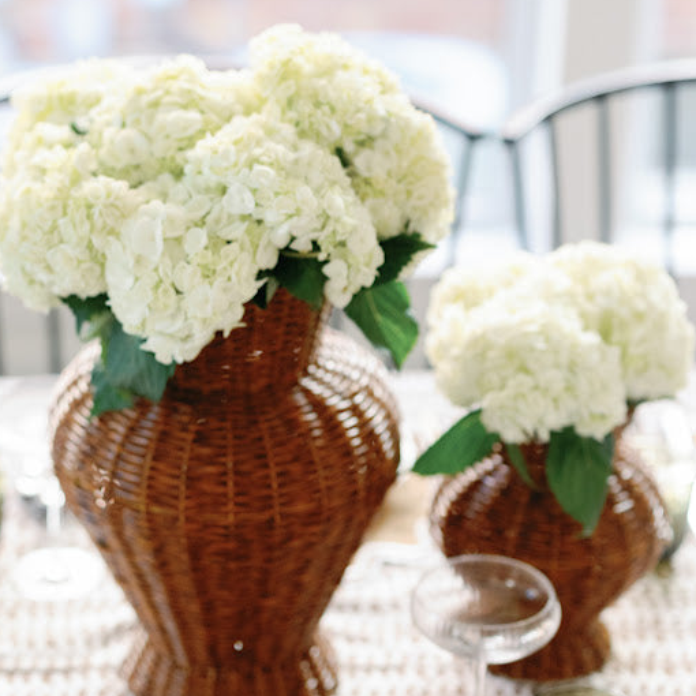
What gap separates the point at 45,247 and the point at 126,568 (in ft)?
0.87

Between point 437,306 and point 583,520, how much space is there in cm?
22

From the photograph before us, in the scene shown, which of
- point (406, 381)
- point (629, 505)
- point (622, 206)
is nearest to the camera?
point (629, 505)

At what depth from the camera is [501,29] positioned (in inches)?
98.8

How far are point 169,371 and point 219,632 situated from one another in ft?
0.77

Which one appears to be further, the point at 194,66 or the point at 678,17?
the point at 678,17

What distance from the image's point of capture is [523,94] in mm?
2505

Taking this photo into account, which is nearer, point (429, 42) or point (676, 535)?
point (676, 535)

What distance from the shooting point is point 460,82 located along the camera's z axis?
101 inches

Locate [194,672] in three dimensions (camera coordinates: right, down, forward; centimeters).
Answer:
(-12, 26, 98)

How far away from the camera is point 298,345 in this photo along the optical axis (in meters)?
0.90

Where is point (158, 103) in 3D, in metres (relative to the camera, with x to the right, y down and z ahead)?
(-0.12, -0.16, 0.80)

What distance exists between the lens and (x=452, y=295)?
3.32ft

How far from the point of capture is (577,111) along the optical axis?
2.36m

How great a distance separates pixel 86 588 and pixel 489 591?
392mm

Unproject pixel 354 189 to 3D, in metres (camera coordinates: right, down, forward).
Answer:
(0.00, -0.11, 0.85)

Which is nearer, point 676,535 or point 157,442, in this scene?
point 157,442

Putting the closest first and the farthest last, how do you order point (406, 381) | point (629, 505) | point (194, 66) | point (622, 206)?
point (194, 66) < point (629, 505) < point (406, 381) < point (622, 206)

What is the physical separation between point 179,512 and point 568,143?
167 cm

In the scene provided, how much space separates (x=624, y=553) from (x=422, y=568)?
240 millimetres

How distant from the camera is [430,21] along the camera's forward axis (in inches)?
98.4

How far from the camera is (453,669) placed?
1.03 metres

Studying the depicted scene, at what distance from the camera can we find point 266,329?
0.87m
